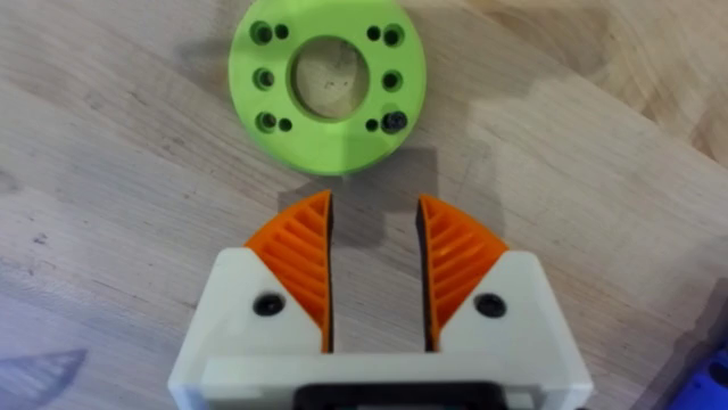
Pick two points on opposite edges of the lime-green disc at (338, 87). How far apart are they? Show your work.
Actual size: about 8.5 cm
Edges: (231, 87), (425, 87)
Size in the image = 425 - 231 = 194 px
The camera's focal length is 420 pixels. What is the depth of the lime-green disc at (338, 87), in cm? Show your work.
Depth = focal length * actual size / size in the image = 420 * 8.5 / 194 = 18.4 cm
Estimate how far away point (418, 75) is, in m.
0.183
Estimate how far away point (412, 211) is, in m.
0.224
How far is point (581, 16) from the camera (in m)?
0.198
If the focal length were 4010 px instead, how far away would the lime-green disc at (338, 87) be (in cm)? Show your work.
Depth = focal length * actual size / size in the image = 4010 * 8.5 / 194 = 175.7 cm
